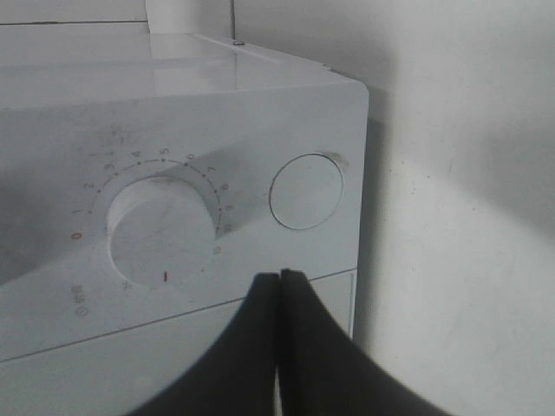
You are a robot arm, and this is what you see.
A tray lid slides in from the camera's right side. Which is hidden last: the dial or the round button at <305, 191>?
the dial
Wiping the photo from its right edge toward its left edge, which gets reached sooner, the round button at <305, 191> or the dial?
the round button
